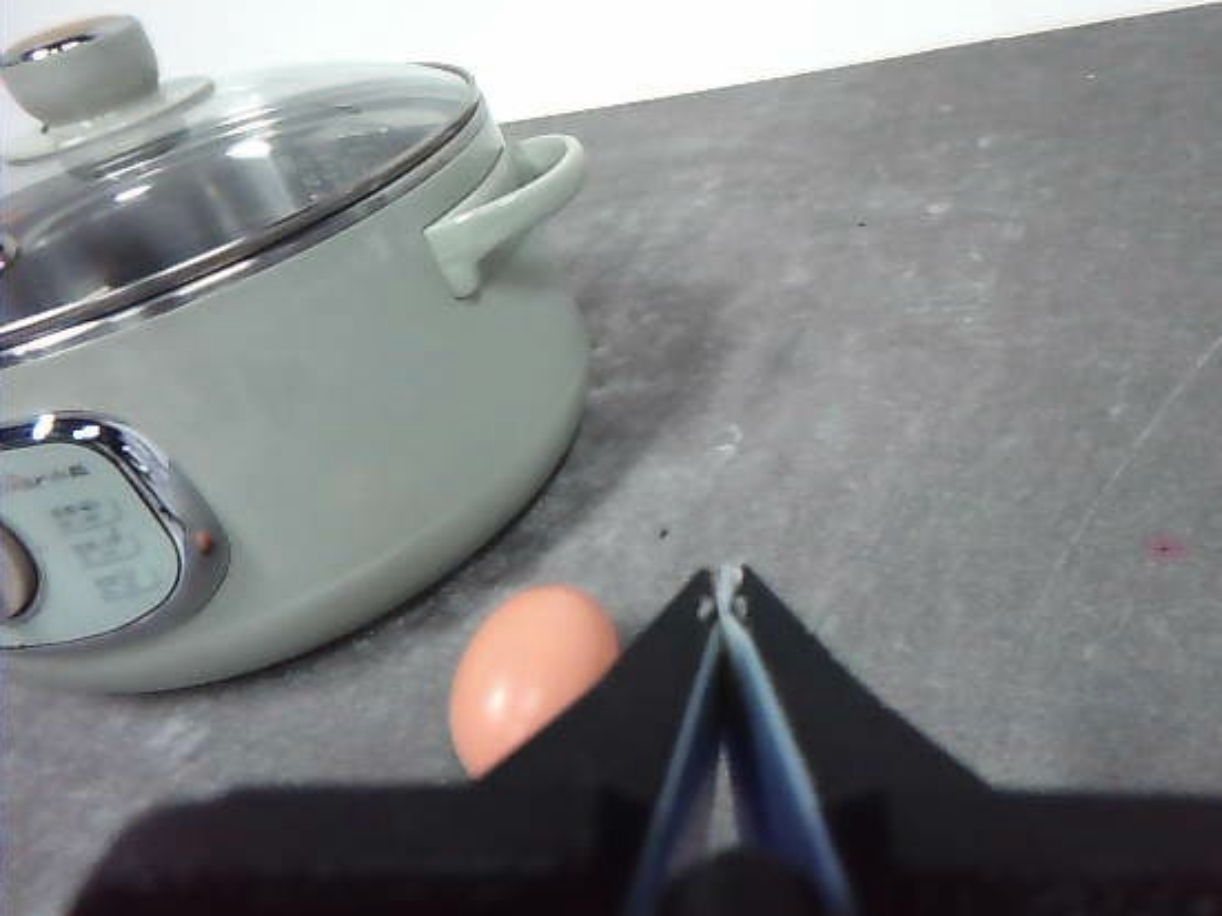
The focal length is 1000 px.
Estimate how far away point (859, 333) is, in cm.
43.1
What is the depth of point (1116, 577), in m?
0.285
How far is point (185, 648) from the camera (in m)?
0.299
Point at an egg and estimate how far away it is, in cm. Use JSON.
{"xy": [546, 646], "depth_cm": 26.5}
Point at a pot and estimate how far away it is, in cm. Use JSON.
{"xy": [296, 349], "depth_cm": 28.0}
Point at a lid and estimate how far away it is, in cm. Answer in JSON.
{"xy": [138, 158], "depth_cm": 32.9}
